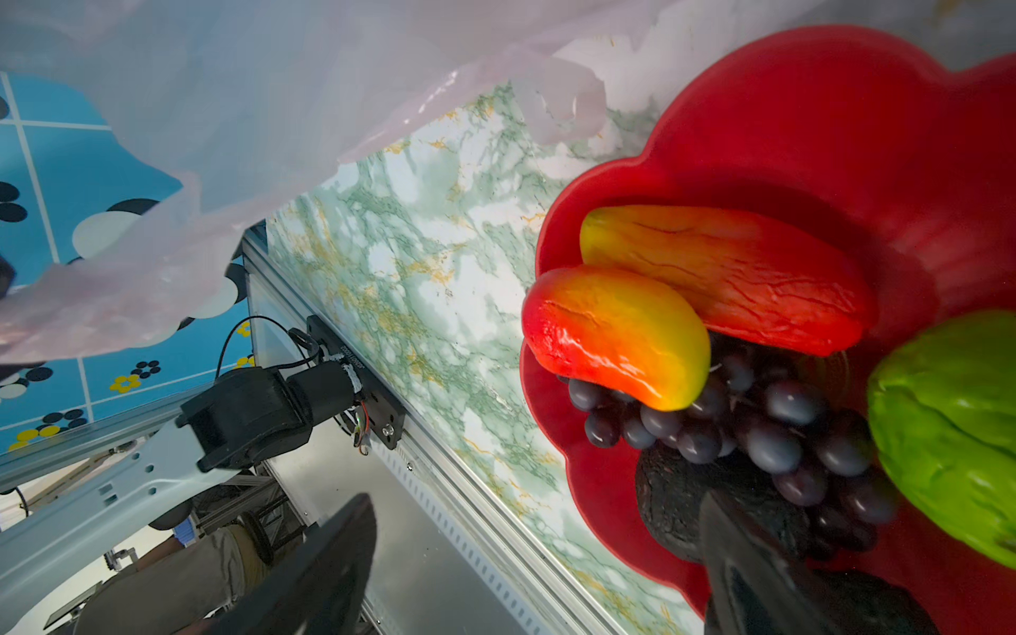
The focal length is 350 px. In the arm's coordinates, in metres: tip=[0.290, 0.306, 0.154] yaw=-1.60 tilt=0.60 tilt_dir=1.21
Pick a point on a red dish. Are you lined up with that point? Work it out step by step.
Red dish: pixel (827, 130)
Going straight down, the gripper lands at: (662, 341)
Error right in the image ≈ 0.055 m
Error up in the image ≈ 0.099 m
Image right, in the arm's axes = (cos(yaw), sin(yaw)) = (cos(-1.60), sin(-1.60)) = (-0.029, -1.000)
Image up, in the arm's axes = (-sin(yaw), cos(yaw)) = (1.000, -0.029)
Move = error right · image right + error up · image up = 0.055 · (-0.029, -1.000) + 0.099 · (1.000, -0.029) = (0.097, -0.058) m
New position = tip + move = (0.290, 0.306) + (0.097, -0.058) = (0.387, 0.248) m
Length of the move = √(0.097² + (-0.058)²) = 0.113 m
Lined up (within 0.02 m)? 0.113 ≥ 0.02, so no
